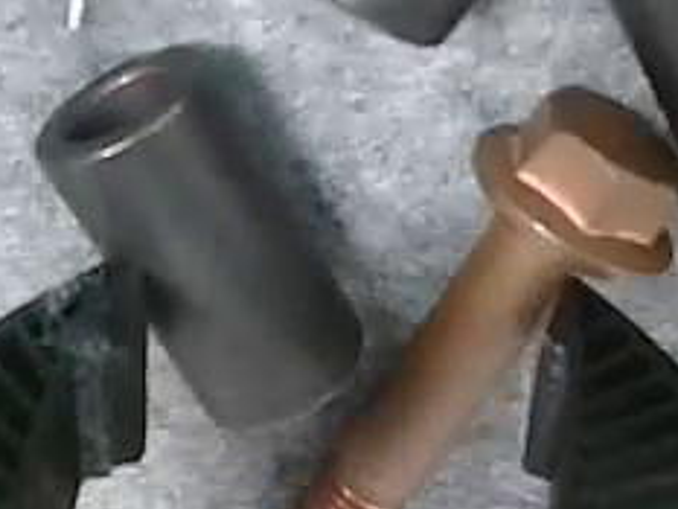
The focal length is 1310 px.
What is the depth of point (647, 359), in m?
0.110
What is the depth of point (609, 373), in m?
0.109
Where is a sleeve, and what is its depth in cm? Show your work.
Pixel: (202, 237)
Endpoints: (110, 71), (334, 401)
Size in pixels = sqrt((334 - 110)**2 + (401 - 71)**2) = 399 px
Physical size ~ 3.8 cm
Distance = focal length * physical size / size in pixels = 1310 * 3.8 / 399 = 12.5 cm
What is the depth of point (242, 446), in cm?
14.6
